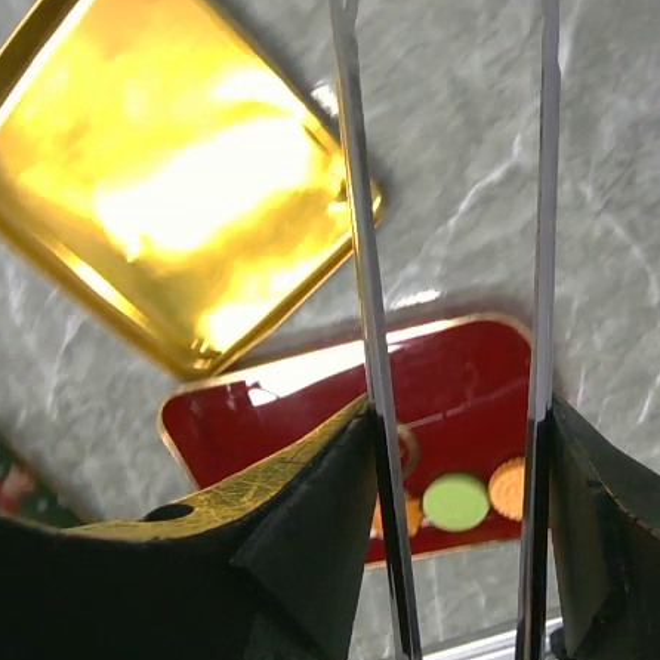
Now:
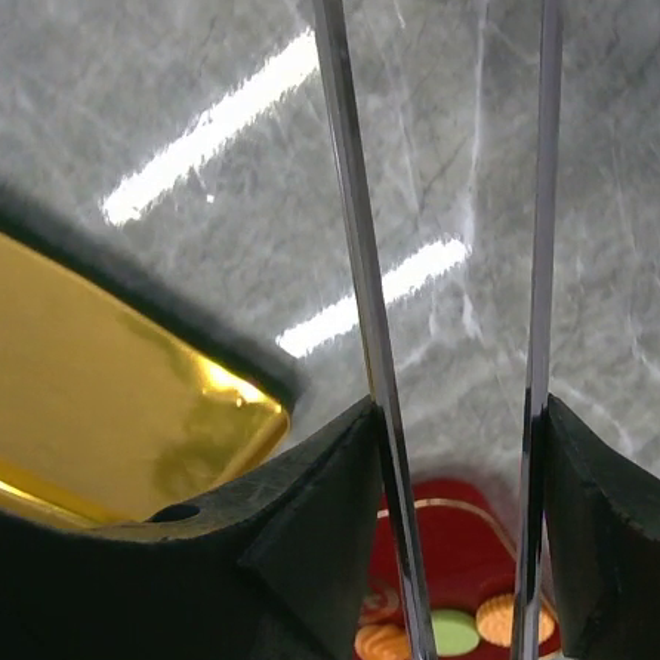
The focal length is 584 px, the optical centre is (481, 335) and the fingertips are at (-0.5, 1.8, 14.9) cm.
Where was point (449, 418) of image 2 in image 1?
[510, 244]
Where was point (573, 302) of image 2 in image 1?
[632, 139]
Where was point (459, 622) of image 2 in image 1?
[472, 486]
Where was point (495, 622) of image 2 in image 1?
[508, 483]
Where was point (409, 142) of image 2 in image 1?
out of view
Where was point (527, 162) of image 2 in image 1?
[618, 4]
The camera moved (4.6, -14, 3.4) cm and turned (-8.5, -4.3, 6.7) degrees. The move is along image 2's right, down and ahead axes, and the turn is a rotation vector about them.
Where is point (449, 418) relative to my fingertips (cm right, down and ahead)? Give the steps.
Match in image 1: (510, 244)
Lens distortion: small
Without the rotation = (510, 244) rotated by (8.5, 4.3, -6.7) degrees = (539, 146)
Disparity in y = 146 − 418 = -272 px
Pixels from centre = 146 − 335 = -189 px
Depth = (focal length × move down − pixels from centre × move ahead) ÷ disparity = (584 × (-14) − (-189) × 3.4) ÷ (-272) = (-8176 − (-642.6)) ÷ (-272) = -7533.4 ÷ (-272) = 27.7 cm
Right of the camera = (x − centre x) × depth ÷ focal length = (449 − 481) × 27.7 ÷ 584 = -1.5 cm
Down from the camera = (y − centre y) × depth ÷ focal length = (418 − 335) × 27.7 ÷ 584 = 3.9 cm
Offset = (right, down, depth) − fingertips = (-1.5, 3.9, 27.7) − (-0.5, 1.8, 14.9) = (-1.0, 2.1, 12.8) cm
Would the fingertips close on that exact spot? no
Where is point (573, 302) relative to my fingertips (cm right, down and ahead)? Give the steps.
Match in image 1: (632, 139)
Lens distortion: small
Without the rotation = (632, 139) rotated by (8.5, 4.3, -6.7) degrees = (660, 10)
Disparity in y = 10 − 302 = -292 px
Pixels from centre = 10 − 335 = -325 px
Depth = (focal length × move down − pixels from centre × move ahead) ÷ disparity = (584 × (-14) − (-325) × 3.4) ÷ (-292) = (-8176 − (-1105)) ÷ (-292) = -7071 ÷ (-292) = 24.2 cm
Right of the camera = (x − centre x) × depth ÷ focal length = (573 − 481) × 24.2 ÷ 584 = 3.8 cm
Down from the camera = (y − centre y) × depth ÷ focal length = (302 − 335) × 24.2 ÷ 584 = -1.4 cm
Offset = (right, down, depth) − fingertips = (3.8, -1.4, 24.2) − (-0.5, 1.8, 14.9) = (4.3, -3.2, 9.3) cm
Would the fingertips close on that exact spot? no
